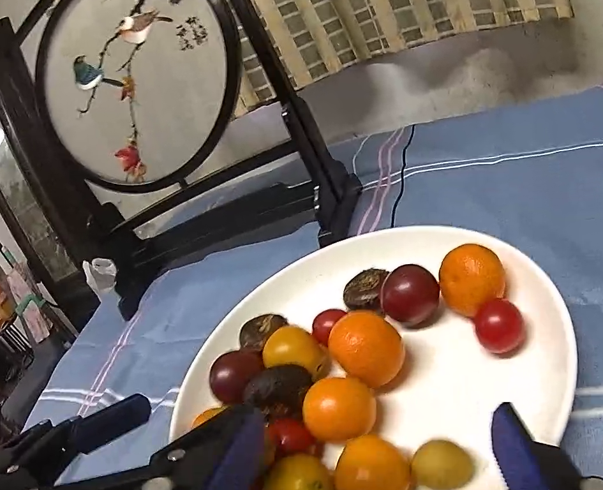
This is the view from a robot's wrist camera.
Between the spot at (88, 257) and the spot at (589, 184), the object deeper in the scene is the spot at (88, 257).
From the viewpoint, the spot at (103, 245) is farther than the spot at (367, 385) by approximately 0.33 m.
The spot at (281, 132) has a depth from the camera of 1.15 m.
The direct distance between the spot at (281, 132) and the spot at (486, 464) works out to 1.10 m.
Looking through the camera, the spot at (282, 369) is about 0.21 m away.
The distance between the lens and the spot at (486, 464) is 0.15 m.
